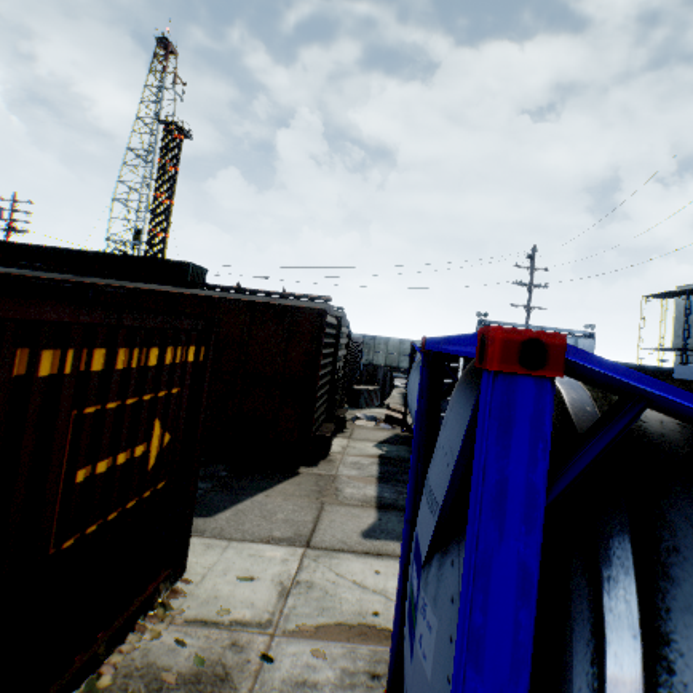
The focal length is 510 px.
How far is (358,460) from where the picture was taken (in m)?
12.8

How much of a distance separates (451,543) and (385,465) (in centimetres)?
1040

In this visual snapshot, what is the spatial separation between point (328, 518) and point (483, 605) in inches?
295

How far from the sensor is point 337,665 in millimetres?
4926

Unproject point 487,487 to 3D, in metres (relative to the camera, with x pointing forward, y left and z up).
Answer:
(1.48, -0.42, -0.41)

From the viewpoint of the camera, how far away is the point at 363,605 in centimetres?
598

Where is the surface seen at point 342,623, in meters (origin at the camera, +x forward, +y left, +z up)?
(5.61, -0.01, -2.85)

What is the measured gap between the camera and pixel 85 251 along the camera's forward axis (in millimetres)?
28448

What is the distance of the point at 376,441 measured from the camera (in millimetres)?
15349

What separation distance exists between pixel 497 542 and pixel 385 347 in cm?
4812

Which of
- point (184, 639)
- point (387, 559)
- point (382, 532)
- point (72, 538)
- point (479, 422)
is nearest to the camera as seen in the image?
point (479, 422)

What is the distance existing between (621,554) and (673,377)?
1135 mm

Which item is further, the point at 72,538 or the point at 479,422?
the point at 72,538

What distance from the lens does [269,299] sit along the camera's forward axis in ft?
40.2

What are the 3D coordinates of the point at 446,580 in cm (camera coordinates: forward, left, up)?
(229, -45, -101)

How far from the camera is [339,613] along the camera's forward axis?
19.0ft

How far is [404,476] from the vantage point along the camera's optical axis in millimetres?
11649

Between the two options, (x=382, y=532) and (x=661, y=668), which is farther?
(x=382, y=532)

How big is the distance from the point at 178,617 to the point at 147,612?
0.31m

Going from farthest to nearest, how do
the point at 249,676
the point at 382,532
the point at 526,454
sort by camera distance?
the point at 382,532, the point at 249,676, the point at 526,454

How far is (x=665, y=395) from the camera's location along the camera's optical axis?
1538mm

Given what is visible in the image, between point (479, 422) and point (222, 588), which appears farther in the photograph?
point (222, 588)

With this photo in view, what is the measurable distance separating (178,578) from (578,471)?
228 inches
